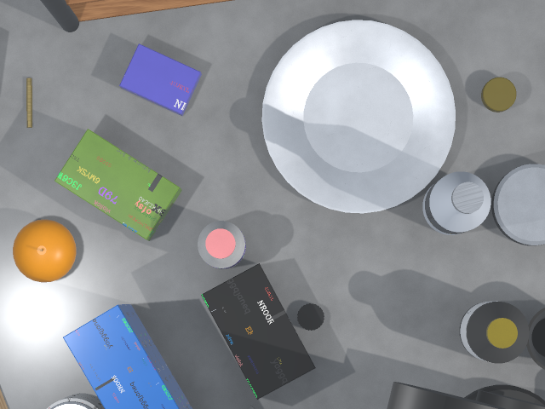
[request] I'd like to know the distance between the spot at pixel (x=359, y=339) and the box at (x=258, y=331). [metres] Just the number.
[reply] 0.13
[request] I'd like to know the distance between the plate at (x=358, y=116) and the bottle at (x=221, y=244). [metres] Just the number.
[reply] 0.23
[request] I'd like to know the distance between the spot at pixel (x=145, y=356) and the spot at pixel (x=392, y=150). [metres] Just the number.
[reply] 0.39
